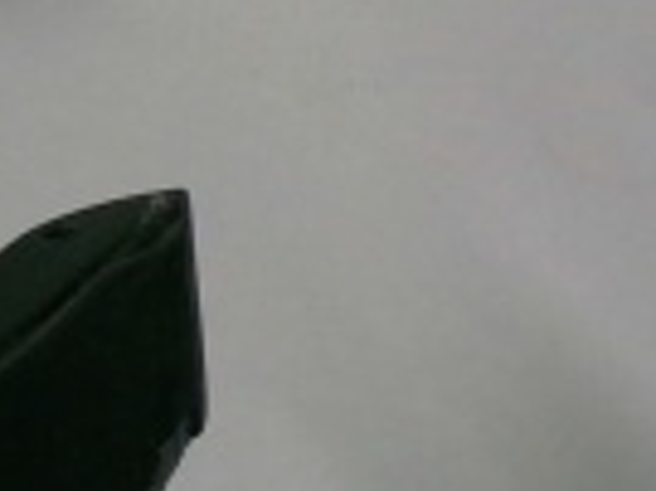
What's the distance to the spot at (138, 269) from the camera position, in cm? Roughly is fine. 8 cm.
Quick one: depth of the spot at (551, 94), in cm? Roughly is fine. 20 cm.
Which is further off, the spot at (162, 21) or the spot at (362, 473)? The spot at (162, 21).
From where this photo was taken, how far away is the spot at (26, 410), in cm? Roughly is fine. 7 cm.
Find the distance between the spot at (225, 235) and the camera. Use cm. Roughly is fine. 22 cm.
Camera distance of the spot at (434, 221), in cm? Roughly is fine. 20 cm.
